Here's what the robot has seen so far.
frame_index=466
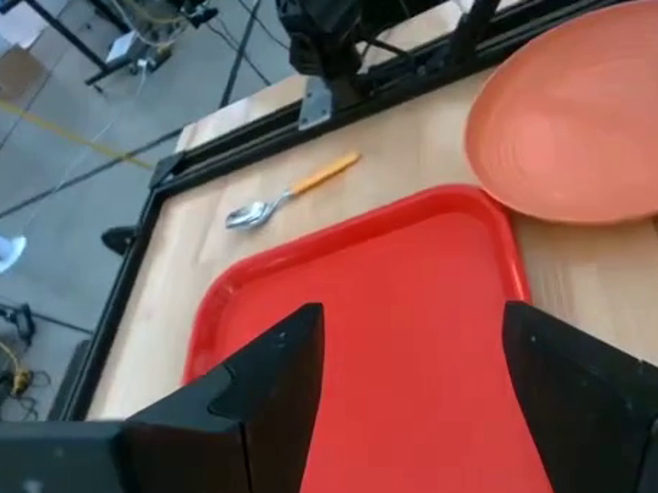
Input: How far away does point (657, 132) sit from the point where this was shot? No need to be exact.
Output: 37 cm
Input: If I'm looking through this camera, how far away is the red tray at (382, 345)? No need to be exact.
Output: 41 cm
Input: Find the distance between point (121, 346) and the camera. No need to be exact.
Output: 63 cm
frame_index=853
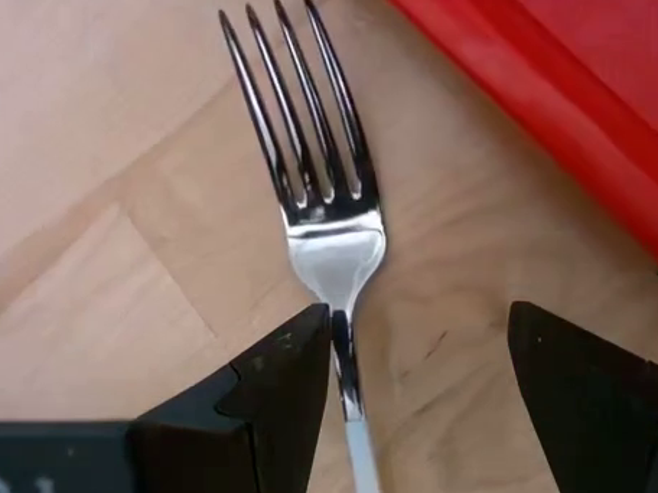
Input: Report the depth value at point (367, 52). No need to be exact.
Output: 12 cm
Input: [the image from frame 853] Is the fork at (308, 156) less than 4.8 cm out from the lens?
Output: nope
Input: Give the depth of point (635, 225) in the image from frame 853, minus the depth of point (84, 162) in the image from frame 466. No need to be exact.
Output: -373 cm
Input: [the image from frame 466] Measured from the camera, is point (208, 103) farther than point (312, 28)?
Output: yep
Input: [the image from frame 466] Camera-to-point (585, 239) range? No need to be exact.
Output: 36 cm
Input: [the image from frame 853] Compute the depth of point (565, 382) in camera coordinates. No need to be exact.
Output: 8 cm
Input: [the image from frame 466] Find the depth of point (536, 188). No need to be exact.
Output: 40 cm
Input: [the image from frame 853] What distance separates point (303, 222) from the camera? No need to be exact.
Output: 12 cm
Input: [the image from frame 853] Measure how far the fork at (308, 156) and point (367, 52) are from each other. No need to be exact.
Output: 3 cm
